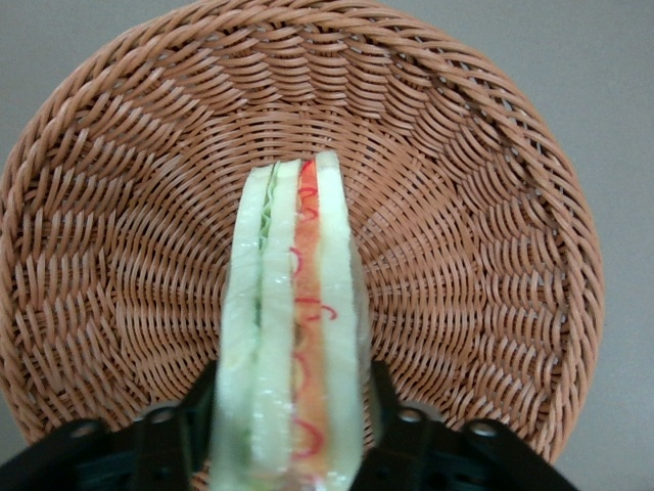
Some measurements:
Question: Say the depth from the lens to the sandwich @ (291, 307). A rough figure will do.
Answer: approx. 15 cm

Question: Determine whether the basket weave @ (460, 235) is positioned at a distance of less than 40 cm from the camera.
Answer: yes

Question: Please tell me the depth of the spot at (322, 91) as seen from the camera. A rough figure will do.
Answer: approx. 20 cm

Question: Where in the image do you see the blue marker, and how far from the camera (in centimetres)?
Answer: not visible

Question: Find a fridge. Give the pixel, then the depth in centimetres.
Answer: no fridge in this image

